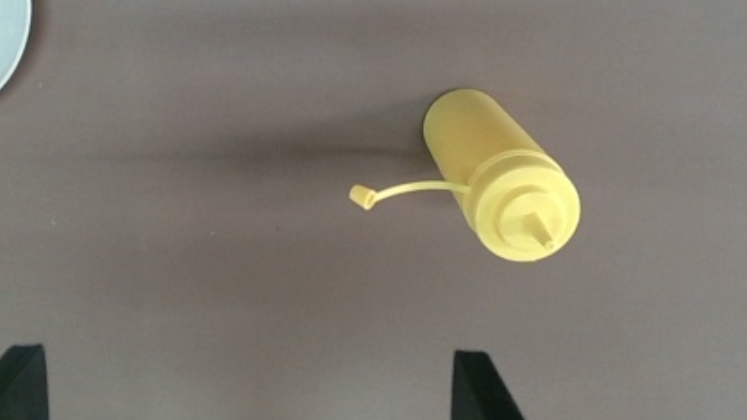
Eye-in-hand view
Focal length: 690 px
<question>left/right distance from the fingertips to the yellow squeeze bottle</question>
<answer>13.4 cm to the right</answer>
<question>Along the tool's pointing axis, how far past the tip is the yellow squeeze bottle?</question>
<answer>Around 22.1 cm</answer>
